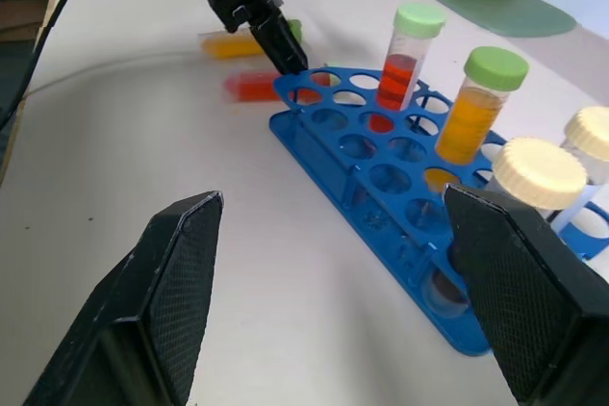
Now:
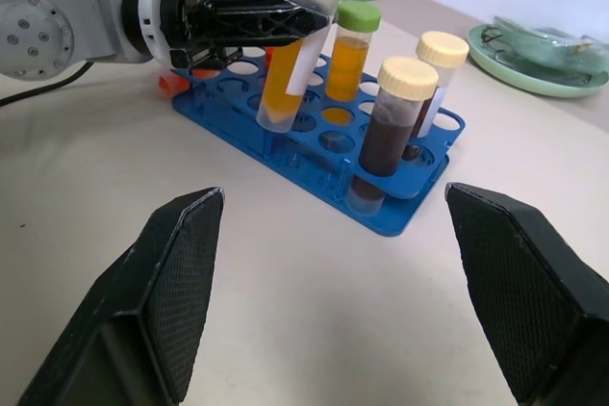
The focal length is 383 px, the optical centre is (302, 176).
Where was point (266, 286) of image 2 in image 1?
[292, 367]
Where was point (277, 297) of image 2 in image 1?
[298, 387]
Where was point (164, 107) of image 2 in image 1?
[261, 124]
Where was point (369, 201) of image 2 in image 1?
[450, 301]
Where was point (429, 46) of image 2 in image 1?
[586, 129]
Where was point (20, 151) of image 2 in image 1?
[119, 142]
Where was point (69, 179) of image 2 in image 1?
[148, 181]
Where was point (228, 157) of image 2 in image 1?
[306, 195]
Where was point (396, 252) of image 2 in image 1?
[468, 379]
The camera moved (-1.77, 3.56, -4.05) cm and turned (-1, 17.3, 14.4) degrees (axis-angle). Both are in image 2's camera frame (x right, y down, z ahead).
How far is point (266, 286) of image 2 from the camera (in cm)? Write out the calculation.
Match in image 1: (292, 367)
Lens distortion: small
Corrected for the turn = (292, 367) rotated by (1, -17.3, -14.4) degrees = (224, 376)
Disparity in y = 376 - 286 = 90 px
Pixels from centre = 376 - 176 = 200 px
Depth = (focal length * move down - pixels from centre * move ahead) / disparity = (383 * 3.56 - 200 * (-4.05)) / 90 = (1363.48 - (-810)) / 90 = 2173.48 / 90 = 24.1 cm
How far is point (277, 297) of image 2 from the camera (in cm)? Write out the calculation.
Match in image 1: (298, 387)
Lens distortion: small
Corrected for the turn = (298, 387) rotated by (1, -17.3, -14.4) degrees = (235, 393)
Disparity in y = 393 - 297 = 96 px
Pixels from centre = 393 - 176 = 217 px
Depth = (focal length * move down - pixels from centre * move ahead) / disparity = (383 * 3.56 - 217 * (-4.05)) / 96 = (1363.48 - (-878.85)) / 96 = 2242.33 / 96 = 23.4 cm
